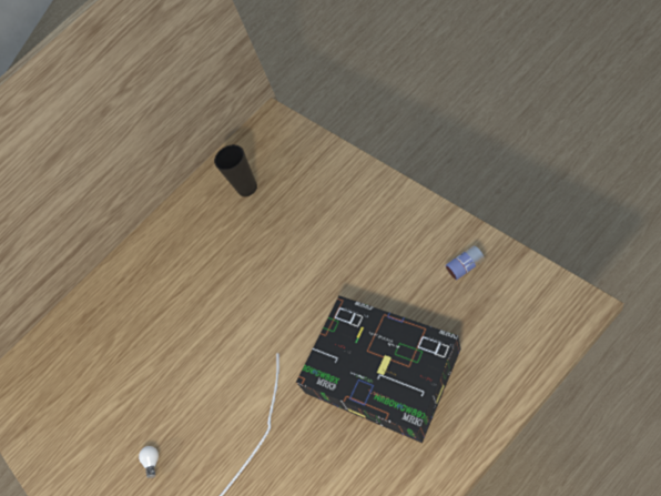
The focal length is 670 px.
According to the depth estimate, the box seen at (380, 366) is 1.11 m from the camera.
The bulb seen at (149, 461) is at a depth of 1.16 m.
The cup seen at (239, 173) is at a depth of 1.36 m.
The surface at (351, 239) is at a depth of 1.32 m.
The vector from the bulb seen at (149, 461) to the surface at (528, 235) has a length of 1.24 m.
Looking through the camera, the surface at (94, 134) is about 1.27 m away.
